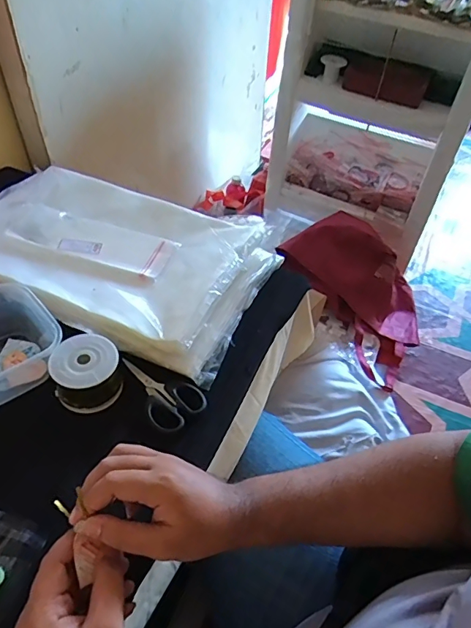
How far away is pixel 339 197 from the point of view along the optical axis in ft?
4.70

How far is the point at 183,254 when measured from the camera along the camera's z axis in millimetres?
620

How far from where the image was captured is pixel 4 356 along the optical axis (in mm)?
521

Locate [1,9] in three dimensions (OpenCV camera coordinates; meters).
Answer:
(-0.325, -0.421, 0.671)

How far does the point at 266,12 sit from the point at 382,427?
128.9 centimetres

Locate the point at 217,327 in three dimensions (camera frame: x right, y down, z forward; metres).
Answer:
(-0.021, 0.017, 0.558)

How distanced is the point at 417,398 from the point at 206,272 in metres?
0.84

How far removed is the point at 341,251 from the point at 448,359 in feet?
1.43

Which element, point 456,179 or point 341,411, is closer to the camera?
point 341,411

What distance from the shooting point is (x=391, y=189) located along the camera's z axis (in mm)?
1344

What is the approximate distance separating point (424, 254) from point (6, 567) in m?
1.62

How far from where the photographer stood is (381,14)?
1.08 m

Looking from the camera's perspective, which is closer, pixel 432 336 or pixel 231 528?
pixel 231 528

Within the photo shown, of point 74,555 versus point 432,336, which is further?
point 432,336

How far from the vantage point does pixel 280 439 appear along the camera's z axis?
1.897ft

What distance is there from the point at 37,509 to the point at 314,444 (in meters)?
0.63

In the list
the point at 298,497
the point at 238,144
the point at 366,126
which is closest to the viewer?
the point at 298,497

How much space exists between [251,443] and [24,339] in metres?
0.29

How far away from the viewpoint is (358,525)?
1.265 feet

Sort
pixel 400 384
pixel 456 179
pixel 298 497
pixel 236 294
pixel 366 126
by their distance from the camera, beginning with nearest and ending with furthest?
1. pixel 298 497
2. pixel 236 294
3. pixel 400 384
4. pixel 366 126
5. pixel 456 179

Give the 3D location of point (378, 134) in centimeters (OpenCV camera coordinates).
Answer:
(41.7, -52.2, 136.7)

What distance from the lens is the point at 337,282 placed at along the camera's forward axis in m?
1.27

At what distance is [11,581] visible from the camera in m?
0.38
